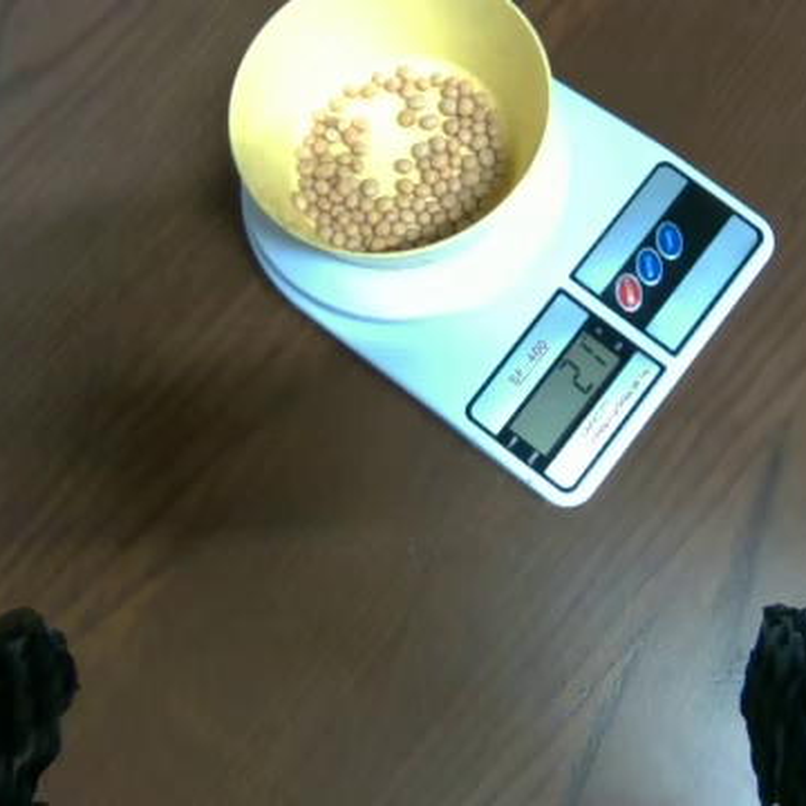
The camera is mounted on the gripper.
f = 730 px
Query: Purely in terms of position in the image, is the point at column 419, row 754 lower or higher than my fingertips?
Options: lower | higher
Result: lower
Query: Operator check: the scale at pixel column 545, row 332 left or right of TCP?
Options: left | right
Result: right
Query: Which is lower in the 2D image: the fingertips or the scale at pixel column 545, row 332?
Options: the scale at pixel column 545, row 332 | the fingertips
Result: the fingertips
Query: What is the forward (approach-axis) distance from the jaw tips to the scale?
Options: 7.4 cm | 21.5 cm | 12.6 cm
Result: 21.5 cm
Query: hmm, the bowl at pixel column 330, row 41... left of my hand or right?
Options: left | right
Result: left
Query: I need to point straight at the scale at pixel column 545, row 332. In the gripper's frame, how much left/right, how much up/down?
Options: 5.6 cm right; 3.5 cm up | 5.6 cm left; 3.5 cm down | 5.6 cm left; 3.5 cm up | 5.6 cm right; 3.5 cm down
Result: 5.6 cm right; 3.5 cm down
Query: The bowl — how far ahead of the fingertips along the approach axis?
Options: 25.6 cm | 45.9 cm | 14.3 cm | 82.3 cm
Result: 25.6 cm
